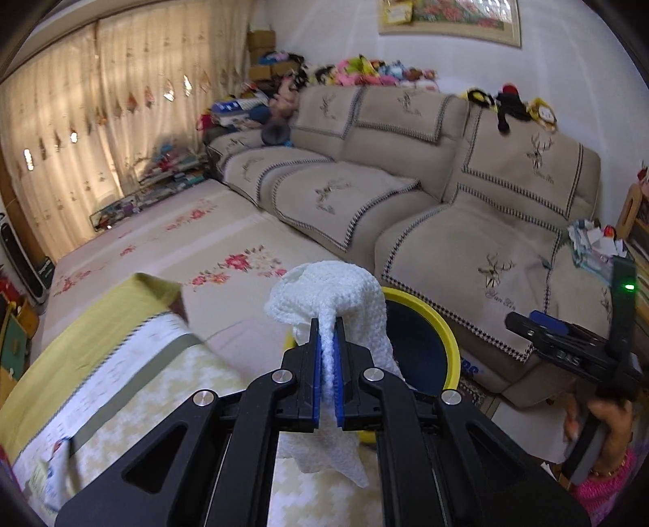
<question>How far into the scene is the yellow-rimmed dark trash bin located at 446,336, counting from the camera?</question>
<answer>Roughly 0.302 m.</answer>
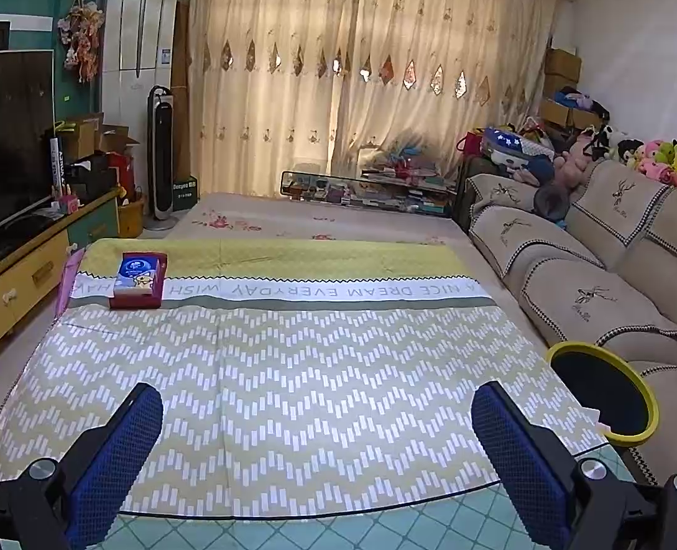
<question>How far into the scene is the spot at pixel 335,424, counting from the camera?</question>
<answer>Roughly 0.317 m.</answer>
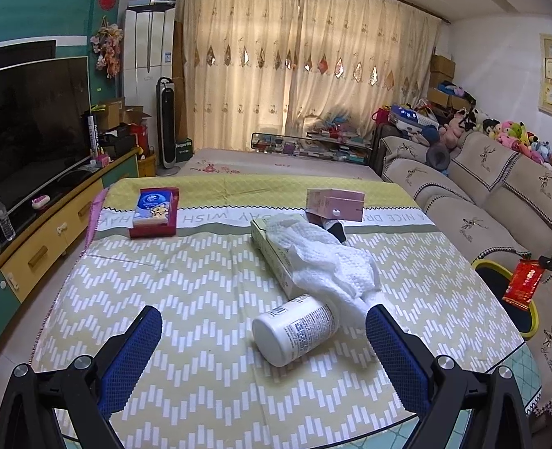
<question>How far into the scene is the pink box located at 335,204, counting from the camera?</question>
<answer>Roughly 0.300 m.</answer>
